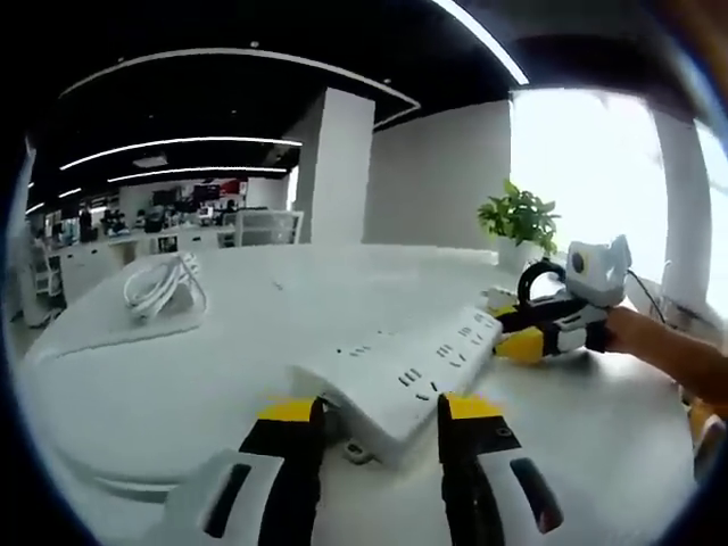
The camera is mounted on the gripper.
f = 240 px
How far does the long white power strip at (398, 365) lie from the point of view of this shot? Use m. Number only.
0.122

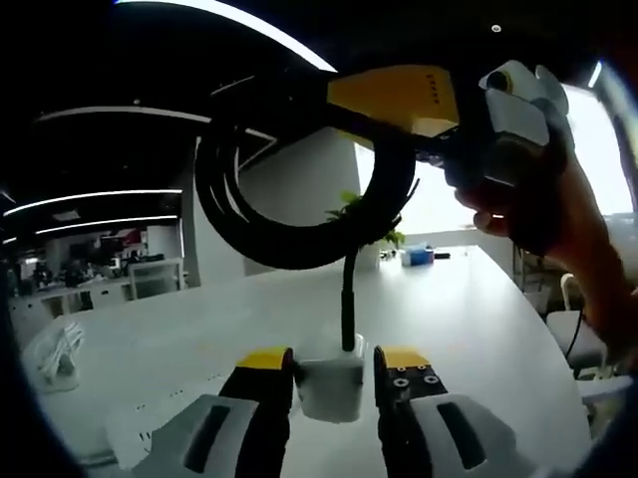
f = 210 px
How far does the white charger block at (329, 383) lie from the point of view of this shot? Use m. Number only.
0.088

